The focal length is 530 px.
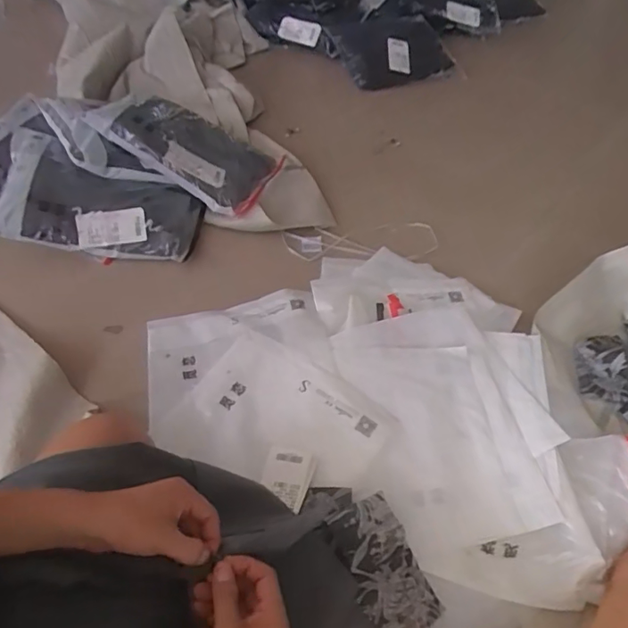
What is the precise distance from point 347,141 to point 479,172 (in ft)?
1.225

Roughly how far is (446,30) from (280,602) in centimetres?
186.7

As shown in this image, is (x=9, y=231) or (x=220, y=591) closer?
(x=220, y=591)

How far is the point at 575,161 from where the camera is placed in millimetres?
1488

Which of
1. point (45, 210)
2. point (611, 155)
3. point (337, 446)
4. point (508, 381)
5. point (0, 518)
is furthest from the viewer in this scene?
point (611, 155)

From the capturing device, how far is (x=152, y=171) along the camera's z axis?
1.029 m

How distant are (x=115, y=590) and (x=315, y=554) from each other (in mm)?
232

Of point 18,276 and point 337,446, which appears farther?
point 18,276

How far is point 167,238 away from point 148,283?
89 millimetres

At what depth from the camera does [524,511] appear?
2.322ft

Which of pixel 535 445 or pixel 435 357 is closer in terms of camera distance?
pixel 535 445

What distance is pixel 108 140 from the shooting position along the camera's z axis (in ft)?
3.246

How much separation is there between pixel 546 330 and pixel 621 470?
266 mm

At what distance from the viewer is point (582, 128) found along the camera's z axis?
5.056 ft

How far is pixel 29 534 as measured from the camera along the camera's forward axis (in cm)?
48.7

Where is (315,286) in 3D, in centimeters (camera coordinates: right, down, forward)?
(0.2, -4.7, 92.1)

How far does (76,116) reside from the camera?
1.007 m

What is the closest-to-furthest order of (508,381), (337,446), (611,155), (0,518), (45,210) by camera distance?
1. (0,518)
2. (337,446)
3. (508,381)
4. (45,210)
5. (611,155)

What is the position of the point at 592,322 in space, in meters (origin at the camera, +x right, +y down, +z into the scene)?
(0.498, 0.015, 0.955)

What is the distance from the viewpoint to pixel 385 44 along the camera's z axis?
154.7 centimetres

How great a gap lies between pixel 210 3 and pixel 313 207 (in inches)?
35.91

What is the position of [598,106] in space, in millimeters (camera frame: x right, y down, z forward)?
(848, -619, 1595)

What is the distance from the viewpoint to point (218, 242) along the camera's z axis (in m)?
1.043
